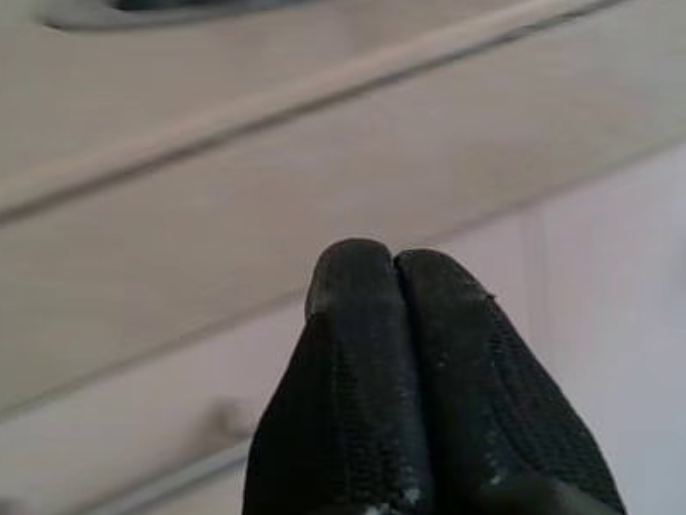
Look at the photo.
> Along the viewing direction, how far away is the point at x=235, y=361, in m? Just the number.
0.272
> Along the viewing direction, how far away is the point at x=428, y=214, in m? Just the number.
0.263
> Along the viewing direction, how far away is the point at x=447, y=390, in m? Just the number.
0.066
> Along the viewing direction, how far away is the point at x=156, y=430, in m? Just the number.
0.274
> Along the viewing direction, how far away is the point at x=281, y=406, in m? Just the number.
0.070
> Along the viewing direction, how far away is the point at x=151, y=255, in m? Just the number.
0.232
